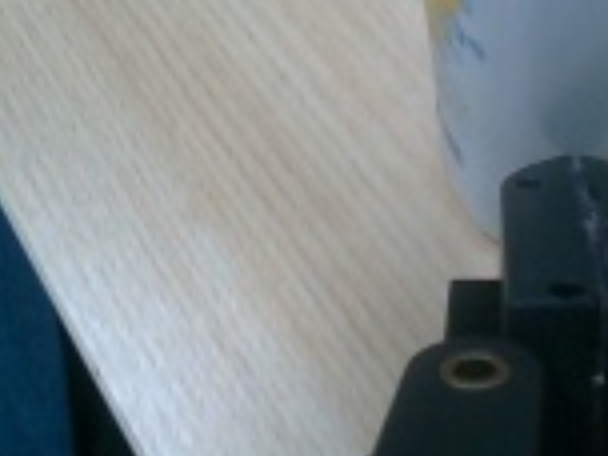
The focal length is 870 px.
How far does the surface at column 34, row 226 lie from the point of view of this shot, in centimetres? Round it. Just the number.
14

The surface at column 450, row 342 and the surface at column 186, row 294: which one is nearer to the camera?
surface at column 450, row 342

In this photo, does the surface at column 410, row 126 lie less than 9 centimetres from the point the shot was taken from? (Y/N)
N

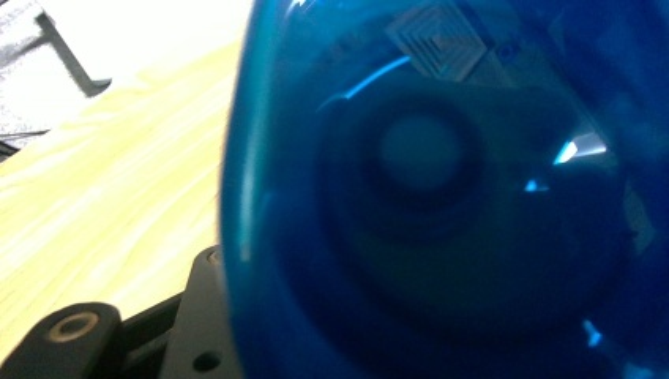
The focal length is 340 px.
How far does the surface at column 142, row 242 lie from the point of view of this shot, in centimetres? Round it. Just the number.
22

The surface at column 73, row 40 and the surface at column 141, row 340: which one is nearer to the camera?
surface at column 141, row 340

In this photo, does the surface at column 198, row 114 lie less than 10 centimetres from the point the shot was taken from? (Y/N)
N

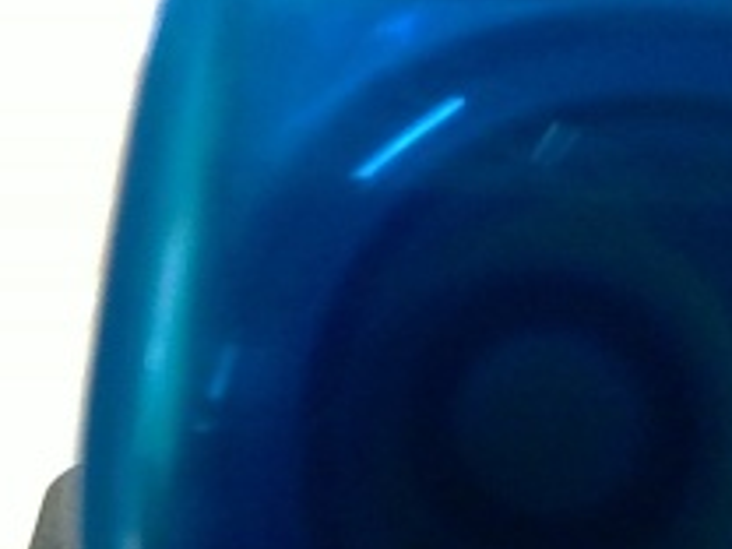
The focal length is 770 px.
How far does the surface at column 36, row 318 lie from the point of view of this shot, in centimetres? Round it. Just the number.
23

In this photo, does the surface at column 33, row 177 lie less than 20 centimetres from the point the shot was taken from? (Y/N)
N

